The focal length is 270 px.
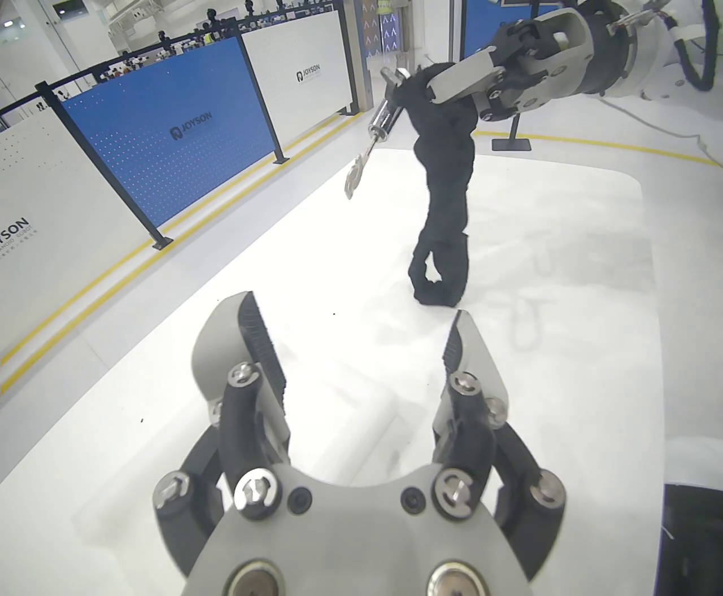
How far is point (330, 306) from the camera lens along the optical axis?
0.359 m

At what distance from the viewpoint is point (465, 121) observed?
0.676 ft

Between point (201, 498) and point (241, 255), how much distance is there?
1.472 feet

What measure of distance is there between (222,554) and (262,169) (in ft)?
9.505

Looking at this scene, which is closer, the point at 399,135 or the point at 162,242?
the point at 162,242

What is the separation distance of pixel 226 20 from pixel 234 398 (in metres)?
2.930

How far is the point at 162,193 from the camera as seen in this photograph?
203.4 centimetres

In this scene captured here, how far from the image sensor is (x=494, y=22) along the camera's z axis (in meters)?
2.587

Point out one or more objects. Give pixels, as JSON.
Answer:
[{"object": "silver key", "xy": [355, 176]}]

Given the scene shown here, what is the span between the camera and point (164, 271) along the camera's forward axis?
72.64 inches

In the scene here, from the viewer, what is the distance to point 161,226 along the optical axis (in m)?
2.160

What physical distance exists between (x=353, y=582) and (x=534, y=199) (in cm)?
54.1

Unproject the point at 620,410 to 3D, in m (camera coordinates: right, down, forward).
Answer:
(0.239, 0.093, 0.224)

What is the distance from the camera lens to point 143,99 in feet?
5.482

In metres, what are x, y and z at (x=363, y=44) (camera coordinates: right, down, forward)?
(0.112, -2.759, 2.693)

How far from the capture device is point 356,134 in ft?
8.402

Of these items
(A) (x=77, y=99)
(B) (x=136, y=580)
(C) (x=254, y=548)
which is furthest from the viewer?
(A) (x=77, y=99)

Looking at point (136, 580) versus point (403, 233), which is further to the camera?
point (403, 233)
